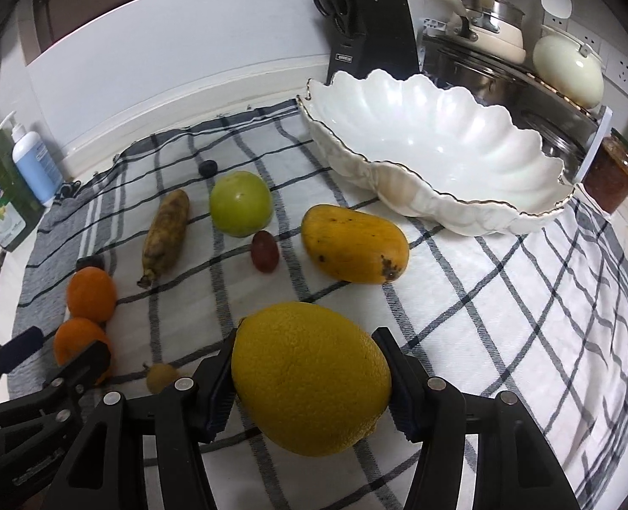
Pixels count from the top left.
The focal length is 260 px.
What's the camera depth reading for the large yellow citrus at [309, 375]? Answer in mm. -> 71
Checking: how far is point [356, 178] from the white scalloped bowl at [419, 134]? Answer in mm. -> 178
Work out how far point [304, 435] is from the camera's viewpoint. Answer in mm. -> 66
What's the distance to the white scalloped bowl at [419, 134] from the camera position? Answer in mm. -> 291
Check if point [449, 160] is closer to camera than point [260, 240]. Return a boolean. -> false
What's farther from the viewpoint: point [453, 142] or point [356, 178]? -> point [453, 142]
